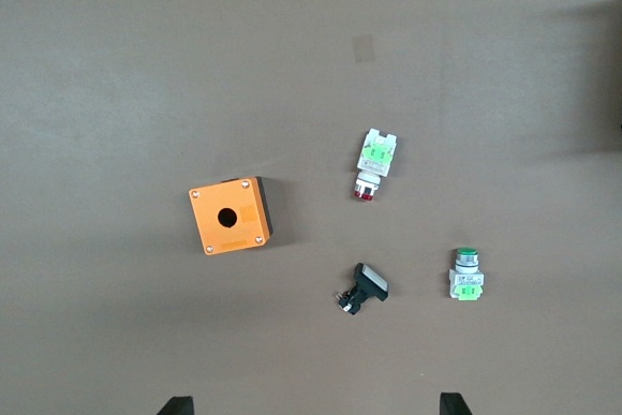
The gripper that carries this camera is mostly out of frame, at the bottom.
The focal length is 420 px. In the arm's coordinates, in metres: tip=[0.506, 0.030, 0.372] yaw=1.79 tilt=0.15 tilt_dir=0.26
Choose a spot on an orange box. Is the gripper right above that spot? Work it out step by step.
Orange box: at (230, 209)
Where the gripper would land: (336, 227)
Gap right in the picture ≈ -0.121 m
Gap up in the picture ≈ 0.032 m
Picture right, in the arm's axes = (cos(yaw), sin(yaw)) = (cos(1.79), sin(1.79)) = (-0.217, 0.976)
Picture up, in the arm's axes = (-sin(yaw), cos(yaw)) = (-0.976, -0.217)
Move = gap right × picture right + gap up × picture up = -0.121 × (-0.217, 0.976) + 0.032 × (-0.976, -0.217) = (-0.005, -0.125) m
Goal = tip + move = (0.506, 0.030) + (-0.005, -0.125) = (0.501, -0.095) m
Length of the move = √((-0.005)² + (-0.125)²) = 0.125 m
Lined up (within 0.02 m)? 0.125 ≥ 0.02, so no
